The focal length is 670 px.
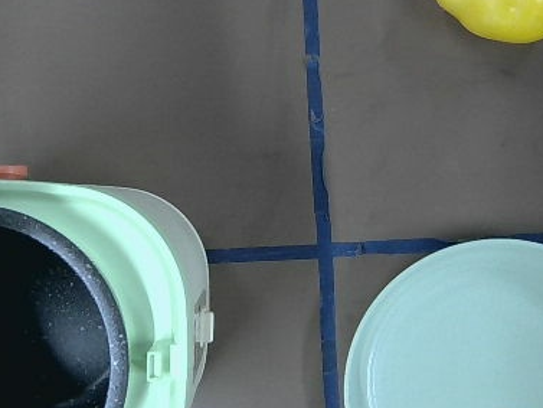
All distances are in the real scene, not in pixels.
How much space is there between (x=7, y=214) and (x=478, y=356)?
0.32m

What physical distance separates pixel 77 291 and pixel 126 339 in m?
0.13

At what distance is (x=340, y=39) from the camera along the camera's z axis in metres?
0.46

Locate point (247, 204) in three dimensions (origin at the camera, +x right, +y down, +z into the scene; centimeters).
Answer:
(-1.7, 0.0, 46.6)

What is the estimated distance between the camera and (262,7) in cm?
46.0

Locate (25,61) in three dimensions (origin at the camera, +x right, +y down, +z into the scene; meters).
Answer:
(-0.176, -0.102, 0.467)

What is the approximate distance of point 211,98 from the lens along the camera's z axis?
464 mm

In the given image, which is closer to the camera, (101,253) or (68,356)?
(101,253)

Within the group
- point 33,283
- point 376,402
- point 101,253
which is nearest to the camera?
point 101,253

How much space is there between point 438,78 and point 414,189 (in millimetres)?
78

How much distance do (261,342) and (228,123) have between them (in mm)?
155

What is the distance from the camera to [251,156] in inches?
18.29

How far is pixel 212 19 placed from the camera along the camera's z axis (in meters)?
0.46

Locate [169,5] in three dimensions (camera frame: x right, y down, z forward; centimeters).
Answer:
(-7.2, -14.0, 46.2)

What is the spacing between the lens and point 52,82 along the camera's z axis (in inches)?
18.37

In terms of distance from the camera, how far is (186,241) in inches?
14.94

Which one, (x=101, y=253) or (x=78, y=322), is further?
(x=78, y=322)

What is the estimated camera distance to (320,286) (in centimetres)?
46.7

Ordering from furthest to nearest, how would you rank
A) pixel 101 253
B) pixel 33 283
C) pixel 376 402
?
pixel 376 402
pixel 33 283
pixel 101 253

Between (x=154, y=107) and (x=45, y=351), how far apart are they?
0.18 metres

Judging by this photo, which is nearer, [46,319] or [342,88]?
[46,319]

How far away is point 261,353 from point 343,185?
0.13 meters

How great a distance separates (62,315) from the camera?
416 mm
